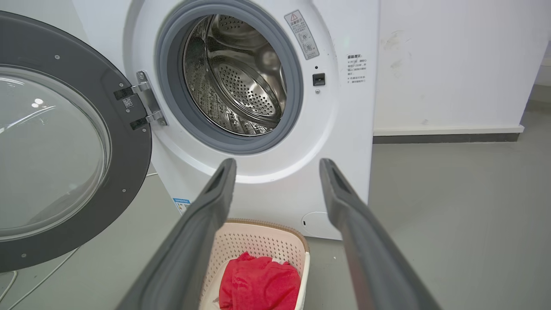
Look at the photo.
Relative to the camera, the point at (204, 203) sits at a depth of 84 mm.
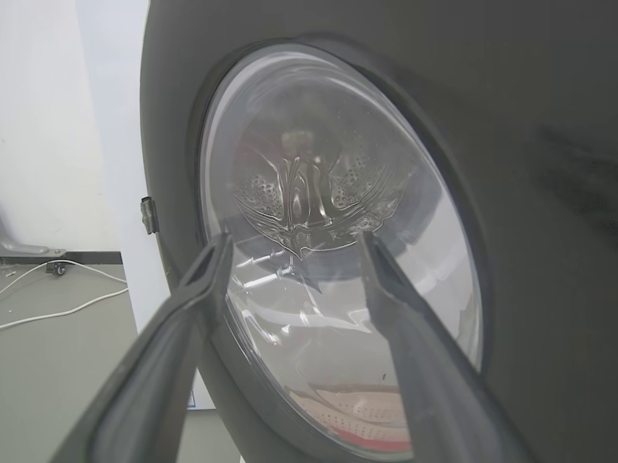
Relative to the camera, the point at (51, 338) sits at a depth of 778 mm.
